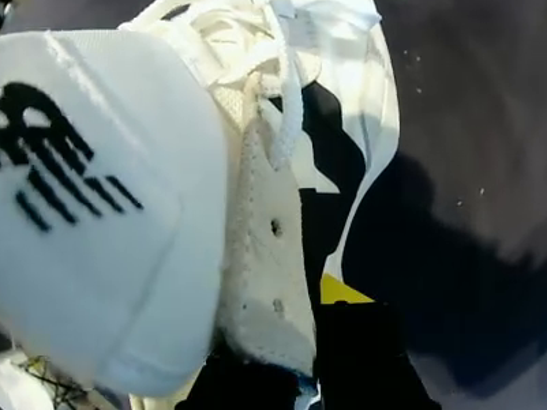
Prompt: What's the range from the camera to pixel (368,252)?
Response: approx. 7.8 inches

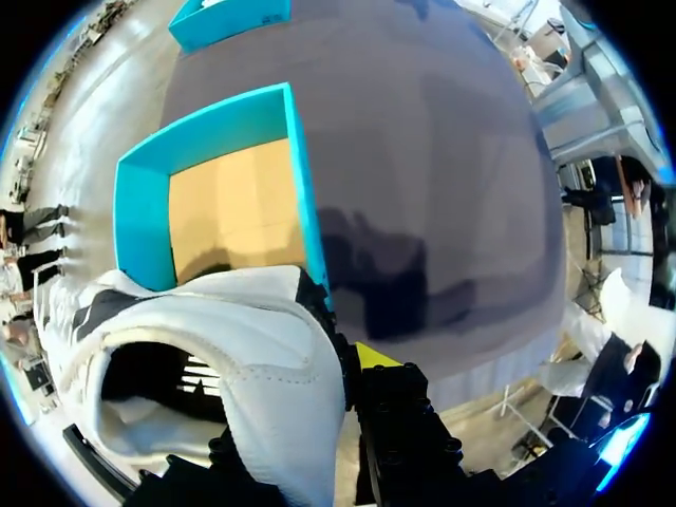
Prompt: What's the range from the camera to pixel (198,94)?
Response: approx. 12.7 inches

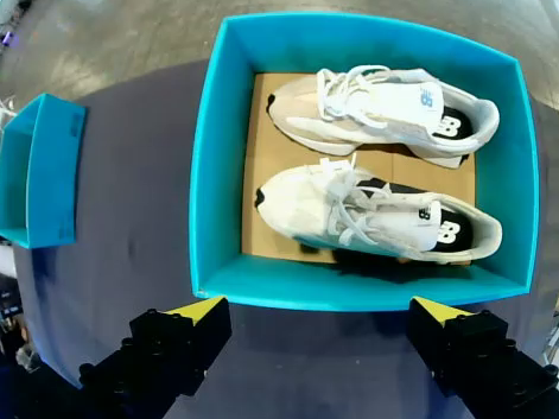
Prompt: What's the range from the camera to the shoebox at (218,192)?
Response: approx. 10.5 inches

